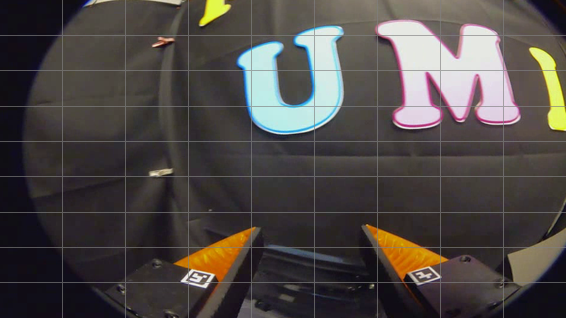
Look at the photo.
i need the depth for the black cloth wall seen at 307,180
About 53.7cm.
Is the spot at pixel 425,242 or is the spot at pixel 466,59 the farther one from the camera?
The spot at pixel 425,242.
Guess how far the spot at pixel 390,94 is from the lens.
About 37.5cm.
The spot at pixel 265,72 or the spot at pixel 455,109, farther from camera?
The spot at pixel 265,72.
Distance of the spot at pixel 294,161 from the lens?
About 54.6cm.
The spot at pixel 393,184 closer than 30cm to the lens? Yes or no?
No.
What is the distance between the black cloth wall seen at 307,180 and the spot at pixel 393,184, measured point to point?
About 23.0cm.
